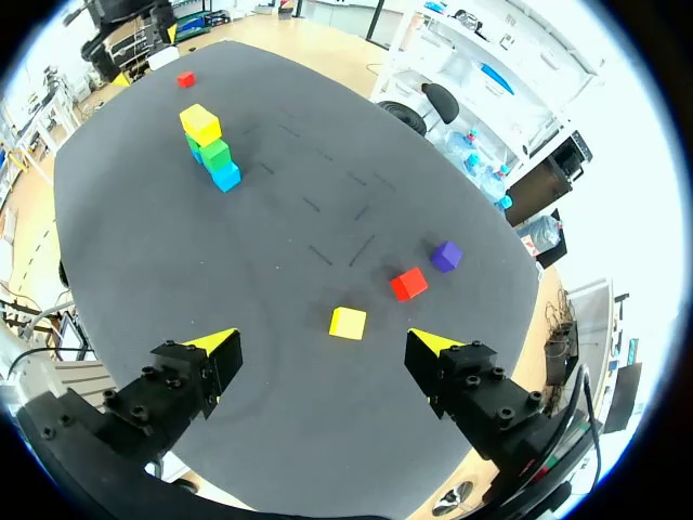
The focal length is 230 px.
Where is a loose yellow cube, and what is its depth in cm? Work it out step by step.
Pixel: (348, 323)
Endpoints: (345, 338), (350, 307)
Size in the image = sqrt((350 - 345)**2 + (338 - 307)**2) = 31 px
Actual size ~ 3.3 cm
Distance from the camera = focal length * actual size / size in the image = 230 * 3.3 / 31 = 24.5 cm
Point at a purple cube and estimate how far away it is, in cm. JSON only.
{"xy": [446, 256], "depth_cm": 28.2}
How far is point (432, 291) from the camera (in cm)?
29.6
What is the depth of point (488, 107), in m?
0.881
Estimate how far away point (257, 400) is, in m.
0.211
